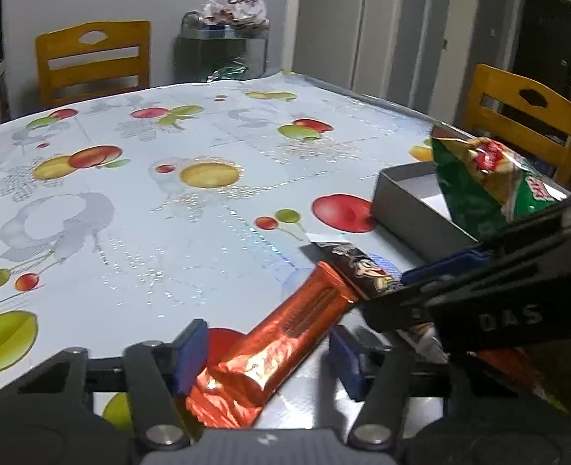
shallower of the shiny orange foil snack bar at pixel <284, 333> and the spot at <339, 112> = shiny orange foil snack bar at pixel <284, 333>
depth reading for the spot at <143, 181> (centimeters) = 29.3
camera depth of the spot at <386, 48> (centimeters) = 209.8
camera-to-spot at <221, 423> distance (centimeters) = 12.2
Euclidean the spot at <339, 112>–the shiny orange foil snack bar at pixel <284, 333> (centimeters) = 45.7
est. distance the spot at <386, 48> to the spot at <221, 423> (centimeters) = 248.5
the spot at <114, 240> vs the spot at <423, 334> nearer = spot at <423, 334>
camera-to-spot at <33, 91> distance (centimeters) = 100.8
